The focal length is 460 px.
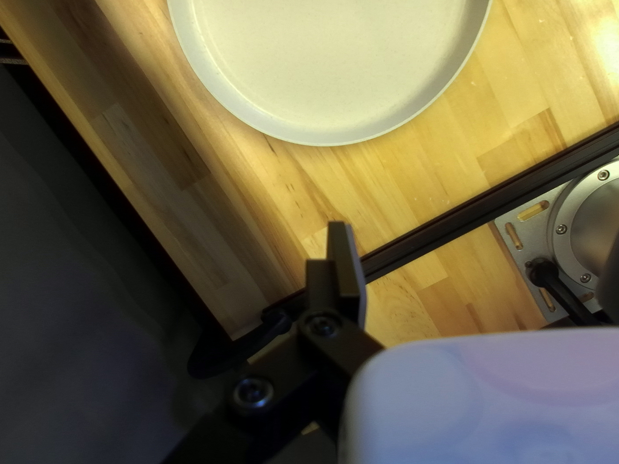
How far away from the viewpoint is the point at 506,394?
2.74 inches

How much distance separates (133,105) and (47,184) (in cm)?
15.3

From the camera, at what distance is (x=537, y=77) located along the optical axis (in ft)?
1.275

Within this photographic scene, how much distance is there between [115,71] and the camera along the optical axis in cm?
39.5

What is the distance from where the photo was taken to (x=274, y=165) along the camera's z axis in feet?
1.367

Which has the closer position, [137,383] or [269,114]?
[269,114]

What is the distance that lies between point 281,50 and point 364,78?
73mm

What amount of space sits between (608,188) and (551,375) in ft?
1.242

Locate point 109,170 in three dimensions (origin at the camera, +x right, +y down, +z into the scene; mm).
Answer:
(-187, -57, 421)

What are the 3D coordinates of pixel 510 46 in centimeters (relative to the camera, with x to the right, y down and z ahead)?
(16.2, -15.0, 38.2)

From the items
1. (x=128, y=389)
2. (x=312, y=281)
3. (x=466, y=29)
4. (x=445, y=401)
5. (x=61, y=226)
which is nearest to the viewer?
(x=445, y=401)

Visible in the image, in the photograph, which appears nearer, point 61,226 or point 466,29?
point 466,29

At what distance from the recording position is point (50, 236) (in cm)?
44.2

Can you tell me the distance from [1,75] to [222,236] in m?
0.301

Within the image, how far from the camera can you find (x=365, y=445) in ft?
0.215

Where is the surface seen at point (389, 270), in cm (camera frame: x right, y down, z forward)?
(7.6, 3.6, 43.8)

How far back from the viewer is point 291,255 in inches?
17.50

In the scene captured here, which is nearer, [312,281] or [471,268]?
[312,281]

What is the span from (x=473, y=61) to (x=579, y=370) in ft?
1.193

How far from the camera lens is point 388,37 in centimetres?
37.8

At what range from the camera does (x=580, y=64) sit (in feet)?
1.262

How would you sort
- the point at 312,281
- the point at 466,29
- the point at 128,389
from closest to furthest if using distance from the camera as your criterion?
the point at 312,281
the point at 466,29
the point at 128,389

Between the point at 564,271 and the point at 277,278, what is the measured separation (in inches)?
10.59
